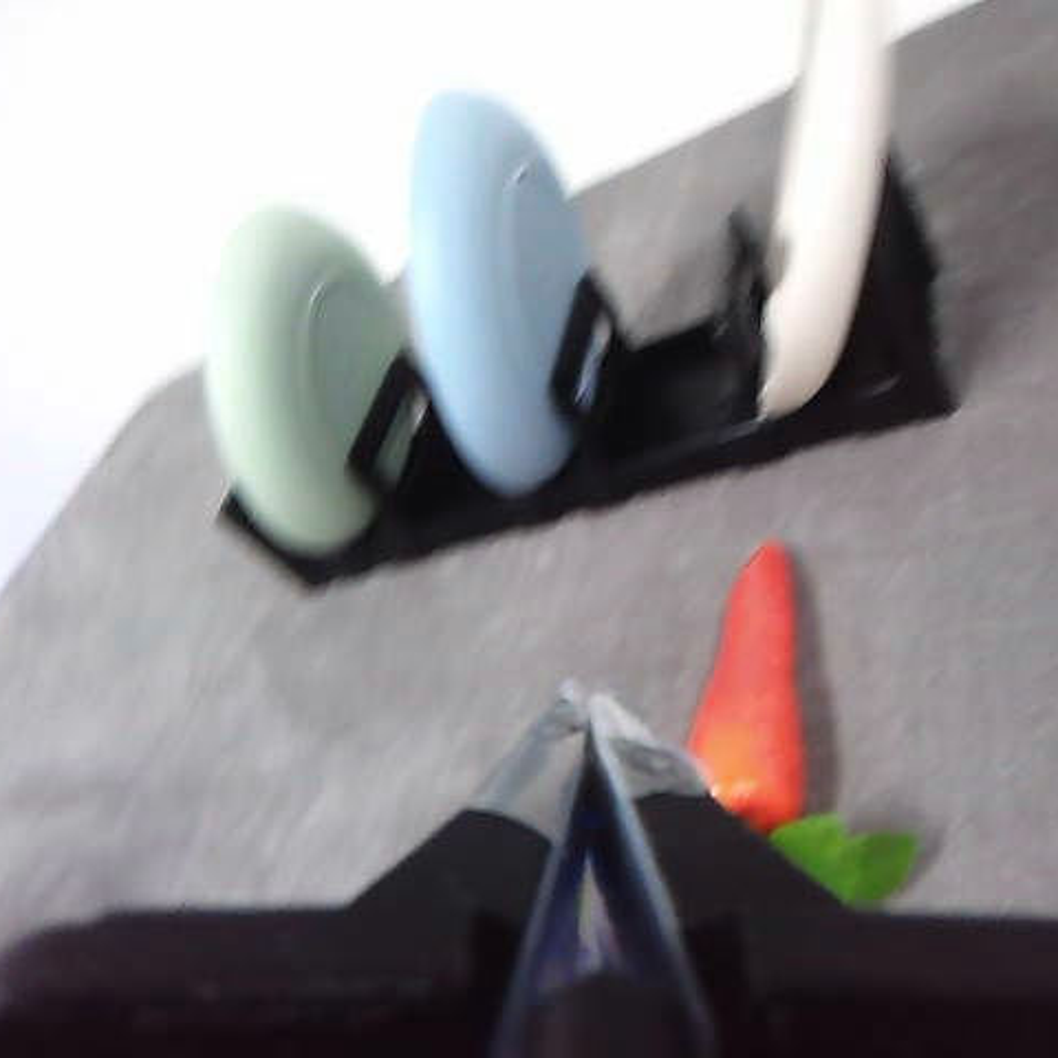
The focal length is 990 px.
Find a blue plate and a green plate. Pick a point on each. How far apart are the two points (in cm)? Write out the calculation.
Blue plate: at (497, 270), depth ≈ 42.0 cm
Green plate: at (305, 340), depth ≈ 51.5 cm
Difference across the image ≈ 10.9 cm
Depth difference = 51.5 - 42.0 = 9.5 cm
Straight-line distance = sqrt(difference across the image^2 + depth difference^2) = sqrt(10.9^2 + 9.5^2) = 14.5 cm
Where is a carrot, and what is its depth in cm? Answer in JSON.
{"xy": [746, 732], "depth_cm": 34.6}
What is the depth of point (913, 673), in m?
0.37
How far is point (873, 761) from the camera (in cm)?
35.2
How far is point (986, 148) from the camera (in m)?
0.56
